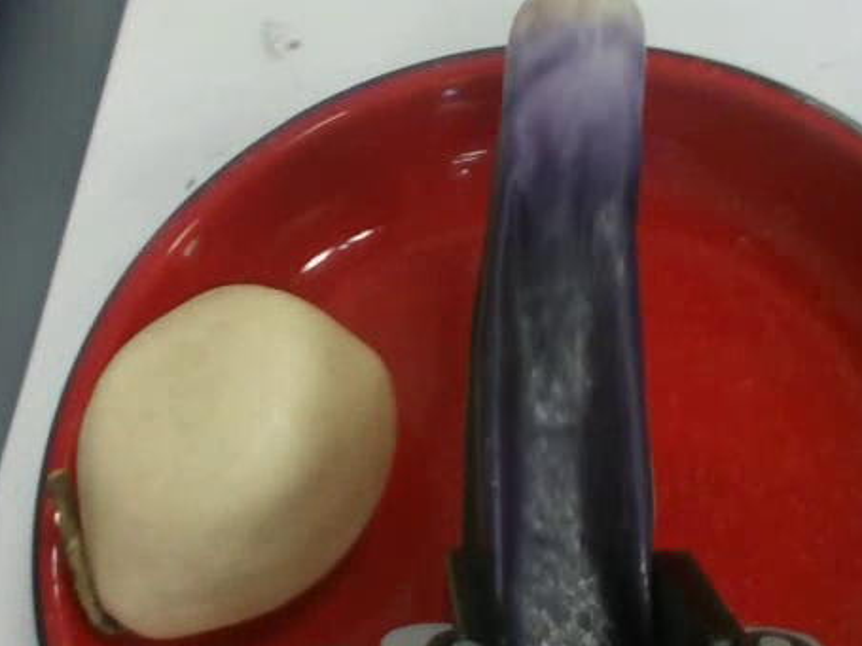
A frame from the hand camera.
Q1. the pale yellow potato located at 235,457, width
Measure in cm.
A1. 7.3 cm.

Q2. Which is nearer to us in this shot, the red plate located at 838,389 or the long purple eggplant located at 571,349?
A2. The long purple eggplant.

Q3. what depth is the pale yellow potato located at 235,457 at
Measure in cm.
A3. 25.2 cm.

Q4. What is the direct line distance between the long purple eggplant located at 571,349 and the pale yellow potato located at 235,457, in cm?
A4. 9.5 cm.

